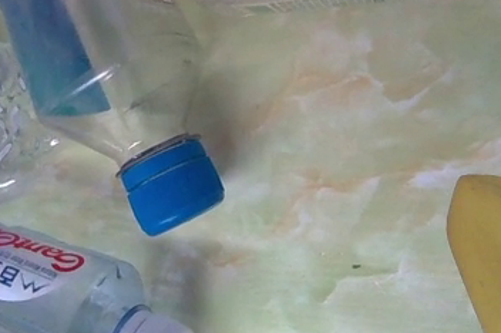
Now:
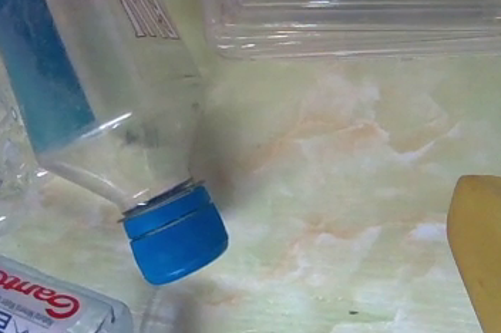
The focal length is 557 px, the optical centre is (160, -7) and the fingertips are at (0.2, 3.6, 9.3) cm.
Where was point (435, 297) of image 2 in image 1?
[437, 246]
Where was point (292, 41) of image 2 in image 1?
out of view
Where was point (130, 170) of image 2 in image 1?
[122, 123]
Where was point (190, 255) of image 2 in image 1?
[182, 202]
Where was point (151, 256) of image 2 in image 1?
[146, 206]
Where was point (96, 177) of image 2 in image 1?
[95, 136]
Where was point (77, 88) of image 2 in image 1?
[70, 46]
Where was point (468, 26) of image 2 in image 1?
out of view
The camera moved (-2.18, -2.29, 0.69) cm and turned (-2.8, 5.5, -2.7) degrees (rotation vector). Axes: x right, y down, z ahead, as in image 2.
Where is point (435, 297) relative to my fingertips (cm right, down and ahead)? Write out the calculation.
Same point in image 1: (437, 246)
Lens distortion: small
Corrected for the turn = (437, 246) rotated by (2.8, -5.5, 2.7) degrees = (358, 215)
Parallax in y = 215 - 297 = -82 px
Pixels from centre = 215 - (-7) = 222 px
Depth = (focal length * move down - pixels from centre * move ahead) / parallax = (557 * (-2.29) - 222 * 0.69) / (-82) = (-1275.53 - 153.18) / (-82) = -1428.71 / (-82) = 17.4 cm
Right of the camera: about 8.7 cm
Down from the camera: about 9.7 cm
Offset = (right, down, depth) - fingertips = (8.7, 9.7, 17.4) - (0.2, 3.6, 9.3) = (8.5, 6.1, 8.1) cm
Would the fingertips close on that exact spot? no
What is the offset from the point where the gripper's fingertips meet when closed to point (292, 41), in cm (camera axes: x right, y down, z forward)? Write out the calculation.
Same point in image 1: out of view, so can't triangulate
Depth: about 14.3 cm
Right of the camera = (x - centre x) * depth / focal length = (292 - 160) * 14.3 / 557 = 3.4 cm
Down from the camera = (y - centre y) * depth / focal length = (41 - (-7)) * 14.3 / 557 = 1.2 cm
Offset = (right, down, depth) - fingertips = (3.4, 1.2, 14.3) - (0.2, 3.6, 9.3) = (3.2, -2.4, 5.0) cm
Would the fingertips close on that exact spot? no
